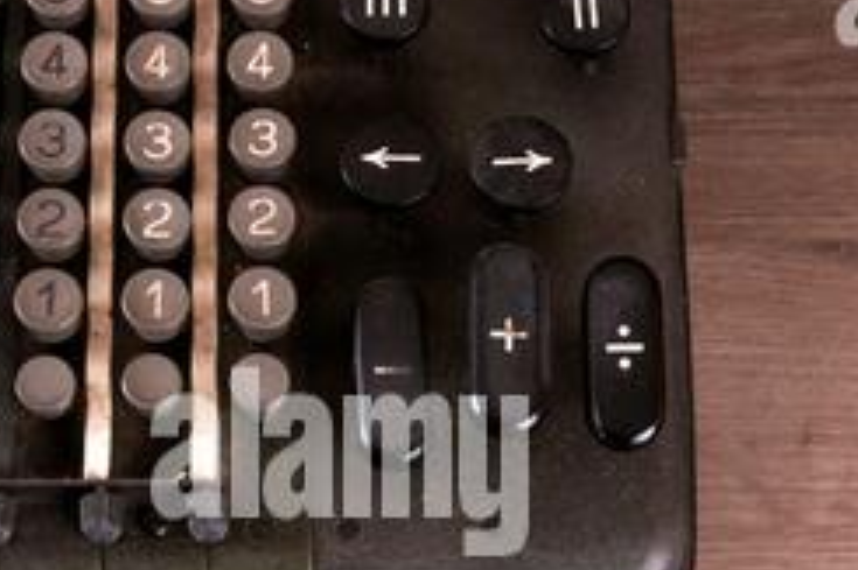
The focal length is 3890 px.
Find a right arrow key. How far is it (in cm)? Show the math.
Location: (523, 166)
Opposite edges: (474, 148), (572, 176)
Span in pixels = sqrt((572 - 474)^2 + (176 - 148)^2) = 102 px
Physical span: about 1.7 cm
Distance = focal length * physical span / span in pixels = 3890 * 1.7 / 102 = 64.8 cm
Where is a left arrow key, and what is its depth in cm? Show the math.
Location: (393, 162)
Opposite edges: (341, 169), (439, 159)
Span in pixels = sqrt((439 - 341)^2 + (169 - 159)^2) = 99 px
Physical span: about 1.6 cm
Distance = focal length * physical span / span in pixels = 3890 * 1.6 / 99 = 62.9 cm
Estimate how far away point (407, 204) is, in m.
0.649
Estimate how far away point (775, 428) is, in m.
0.680
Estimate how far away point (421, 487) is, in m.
0.636
